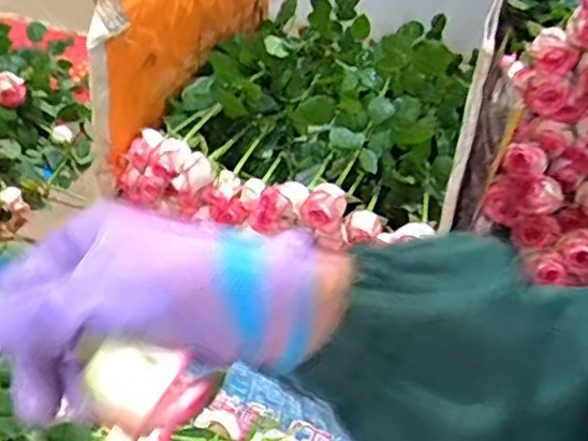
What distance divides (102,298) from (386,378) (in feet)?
0.368

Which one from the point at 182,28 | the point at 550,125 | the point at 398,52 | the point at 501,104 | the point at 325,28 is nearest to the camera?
the point at 501,104

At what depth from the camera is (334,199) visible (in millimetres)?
687

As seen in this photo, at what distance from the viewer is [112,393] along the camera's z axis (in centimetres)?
23.1

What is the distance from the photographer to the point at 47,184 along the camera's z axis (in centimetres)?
103.4

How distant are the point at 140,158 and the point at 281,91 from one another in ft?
0.723

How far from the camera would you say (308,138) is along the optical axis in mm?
840

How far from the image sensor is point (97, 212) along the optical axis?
10.65 inches

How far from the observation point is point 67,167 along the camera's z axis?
3.561 feet

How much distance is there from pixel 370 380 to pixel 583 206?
50.3cm

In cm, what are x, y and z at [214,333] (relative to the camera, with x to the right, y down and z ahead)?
(-3.2, 4.4, 24.9)

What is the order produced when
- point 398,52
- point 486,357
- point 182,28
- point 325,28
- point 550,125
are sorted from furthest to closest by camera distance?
point 325,28 > point 398,52 > point 182,28 > point 550,125 > point 486,357

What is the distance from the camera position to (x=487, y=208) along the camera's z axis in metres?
0.685

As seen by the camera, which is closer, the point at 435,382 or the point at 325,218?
the point at 435,382

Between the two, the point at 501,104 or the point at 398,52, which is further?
the point at 398,52

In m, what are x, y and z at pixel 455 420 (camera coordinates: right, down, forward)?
(0.059, 0.074, 0.243)

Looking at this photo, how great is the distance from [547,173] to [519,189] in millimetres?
52

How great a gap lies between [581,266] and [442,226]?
5.40 inches

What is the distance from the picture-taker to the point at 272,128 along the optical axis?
0.860m

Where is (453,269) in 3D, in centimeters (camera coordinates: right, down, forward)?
(6.1, 2.0, 25.8)

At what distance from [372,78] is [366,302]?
74.5 cm

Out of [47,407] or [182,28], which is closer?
[47,407]

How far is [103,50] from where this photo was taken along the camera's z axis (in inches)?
26.37
